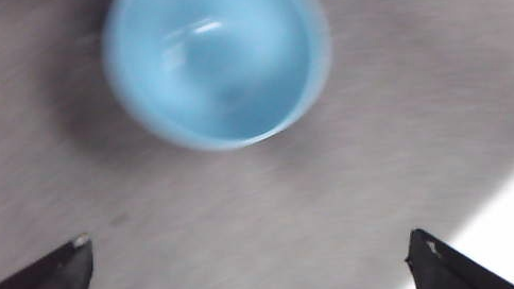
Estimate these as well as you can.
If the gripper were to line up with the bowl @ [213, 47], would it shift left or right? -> Left.
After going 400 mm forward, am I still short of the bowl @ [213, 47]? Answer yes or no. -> No.
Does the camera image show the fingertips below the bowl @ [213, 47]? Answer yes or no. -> Yes.
